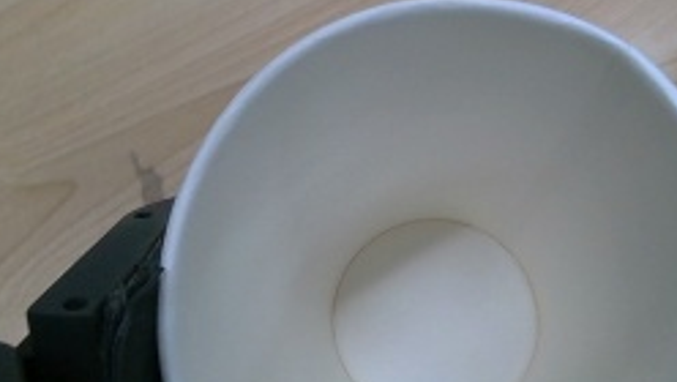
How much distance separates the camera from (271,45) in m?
0.197

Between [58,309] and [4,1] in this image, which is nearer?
[58,309]

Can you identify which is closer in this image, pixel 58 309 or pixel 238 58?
pixel 58 309

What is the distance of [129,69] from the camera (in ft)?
0.639

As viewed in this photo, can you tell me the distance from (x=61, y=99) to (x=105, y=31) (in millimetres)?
27

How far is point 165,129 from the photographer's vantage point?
187mm

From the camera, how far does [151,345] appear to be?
0.077 metres

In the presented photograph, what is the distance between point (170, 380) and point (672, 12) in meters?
0.201

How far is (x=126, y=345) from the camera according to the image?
71mm

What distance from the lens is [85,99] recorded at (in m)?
0.192

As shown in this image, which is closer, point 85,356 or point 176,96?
point 85,356

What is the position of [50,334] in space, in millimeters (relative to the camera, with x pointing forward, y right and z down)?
(66, -32, 16)

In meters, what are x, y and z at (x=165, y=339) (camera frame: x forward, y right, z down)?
(0.077, -0.022, 0.019)

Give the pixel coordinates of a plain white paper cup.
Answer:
(451,293)

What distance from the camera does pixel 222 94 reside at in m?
0.191

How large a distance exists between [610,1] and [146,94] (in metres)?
0.157

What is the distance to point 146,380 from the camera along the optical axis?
0.075 meters
